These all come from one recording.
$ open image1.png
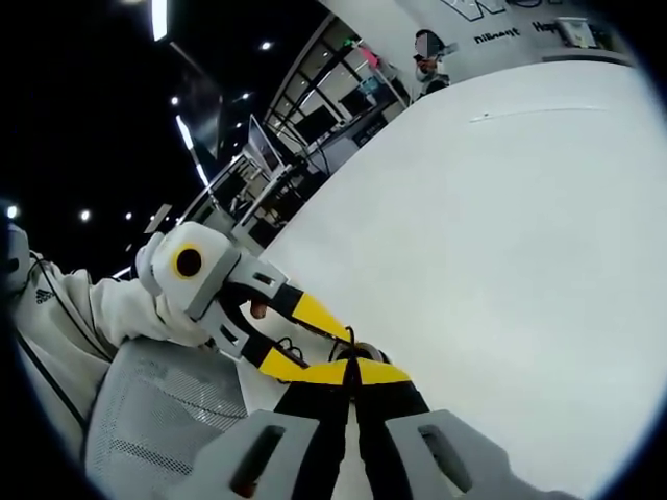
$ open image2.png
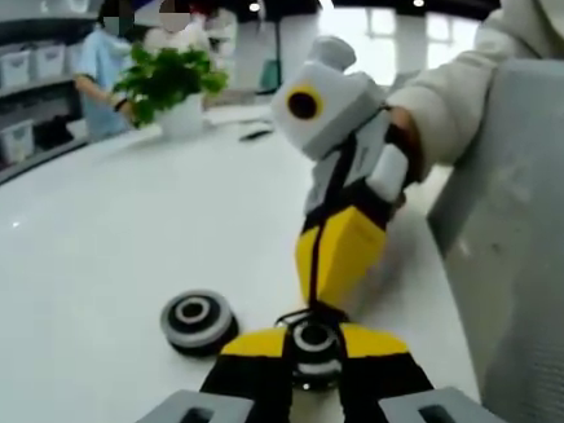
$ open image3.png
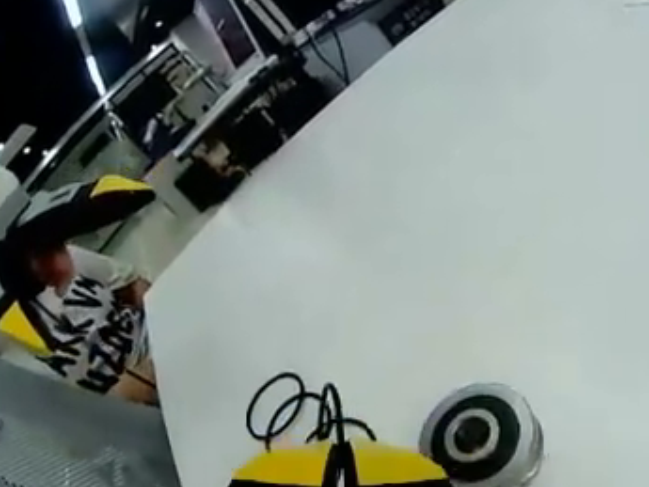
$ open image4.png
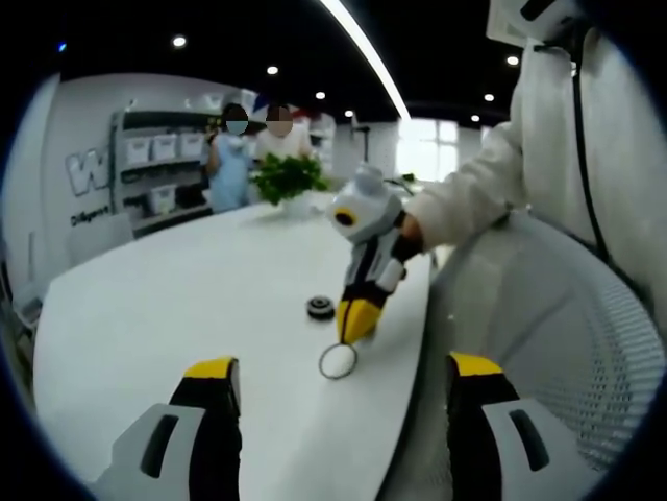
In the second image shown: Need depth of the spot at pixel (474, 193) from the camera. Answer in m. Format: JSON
{"estimate_m": 0.222}
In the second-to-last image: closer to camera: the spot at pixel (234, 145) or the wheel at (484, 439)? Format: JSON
{"estimate": "wheel at (484, 439)"}
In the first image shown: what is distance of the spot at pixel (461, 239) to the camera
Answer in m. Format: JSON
{"estimate_m": 0.170}
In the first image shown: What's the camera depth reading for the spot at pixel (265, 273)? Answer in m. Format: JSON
{"estimate_m": 0.172}
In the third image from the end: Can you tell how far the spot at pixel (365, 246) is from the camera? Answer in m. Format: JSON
{"estimate_m": 0.135}
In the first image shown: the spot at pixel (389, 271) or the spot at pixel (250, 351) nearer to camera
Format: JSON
{"estimate": "spot at pixel (250, 351)"}
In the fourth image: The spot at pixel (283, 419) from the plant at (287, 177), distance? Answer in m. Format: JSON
{"estimate_m": 0.901}
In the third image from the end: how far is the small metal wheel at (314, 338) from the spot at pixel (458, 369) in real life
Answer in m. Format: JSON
{"estimate_m": 0.081}
